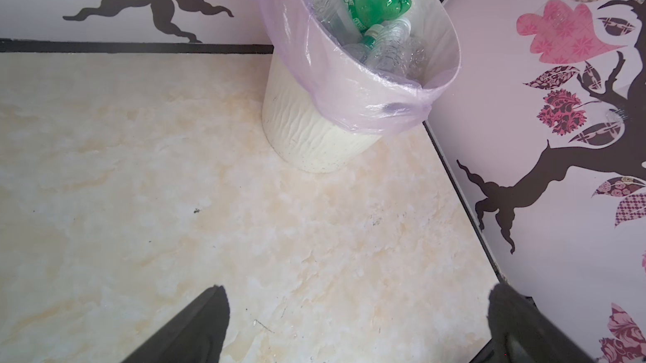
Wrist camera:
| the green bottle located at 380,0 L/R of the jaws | right |
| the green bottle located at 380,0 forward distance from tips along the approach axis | 16 in |
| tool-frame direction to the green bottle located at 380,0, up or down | up |
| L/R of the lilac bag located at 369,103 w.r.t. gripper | right |
